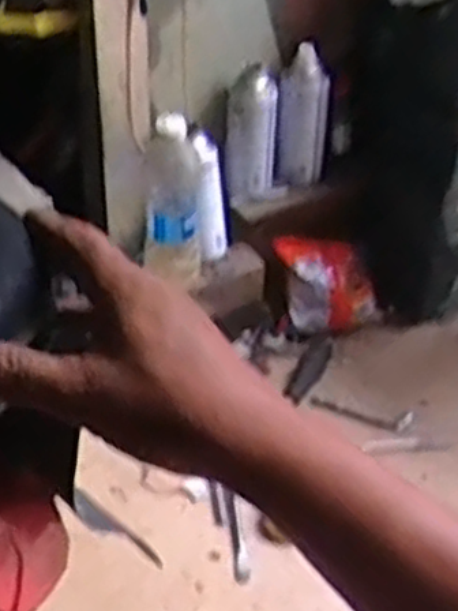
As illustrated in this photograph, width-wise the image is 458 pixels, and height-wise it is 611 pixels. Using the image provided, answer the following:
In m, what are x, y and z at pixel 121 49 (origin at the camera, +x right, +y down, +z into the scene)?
(-0.117, -0.276, 1.053)

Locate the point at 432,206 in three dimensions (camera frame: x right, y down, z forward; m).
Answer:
(0.254, -0.122, 1.248)

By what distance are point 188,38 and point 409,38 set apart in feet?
0.88

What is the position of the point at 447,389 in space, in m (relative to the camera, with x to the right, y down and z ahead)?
(0.259, 0.102, 1.169)

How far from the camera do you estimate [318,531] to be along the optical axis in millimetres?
390

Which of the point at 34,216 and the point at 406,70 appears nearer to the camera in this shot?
the point at 34,216

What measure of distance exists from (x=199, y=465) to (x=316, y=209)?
973 millimetres

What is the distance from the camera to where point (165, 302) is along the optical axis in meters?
0.43

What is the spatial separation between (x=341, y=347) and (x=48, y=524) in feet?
2.24

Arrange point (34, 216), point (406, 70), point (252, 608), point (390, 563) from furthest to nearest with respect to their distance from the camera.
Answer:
1. point (406, 70)
2. point (252, 608)
3. point (34, 216)
4. point (390, 563)

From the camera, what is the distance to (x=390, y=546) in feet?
1.24

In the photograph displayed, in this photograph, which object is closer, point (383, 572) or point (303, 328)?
point (383, 572)

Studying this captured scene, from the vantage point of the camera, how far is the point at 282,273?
1.25m

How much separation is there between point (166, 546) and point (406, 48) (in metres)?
0.64

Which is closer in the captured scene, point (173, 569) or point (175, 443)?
point (175, 443)

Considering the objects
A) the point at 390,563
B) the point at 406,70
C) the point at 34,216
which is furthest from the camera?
the point at 406,70

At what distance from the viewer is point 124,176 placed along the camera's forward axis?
1.13 m

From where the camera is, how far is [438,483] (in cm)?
111.3

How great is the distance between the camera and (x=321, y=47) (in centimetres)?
119.0

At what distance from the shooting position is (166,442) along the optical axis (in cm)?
40.2

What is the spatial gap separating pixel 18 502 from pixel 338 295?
661mm

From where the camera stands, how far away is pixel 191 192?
3.653 feet

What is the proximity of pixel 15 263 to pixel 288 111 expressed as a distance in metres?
0.79
